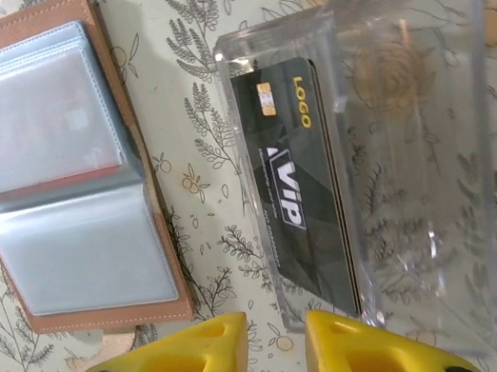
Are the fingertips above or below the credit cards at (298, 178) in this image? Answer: below
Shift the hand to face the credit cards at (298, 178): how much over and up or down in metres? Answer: right 0.008 meters; up 0.021 meters
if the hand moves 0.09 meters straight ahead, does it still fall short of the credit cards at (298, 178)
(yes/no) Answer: no
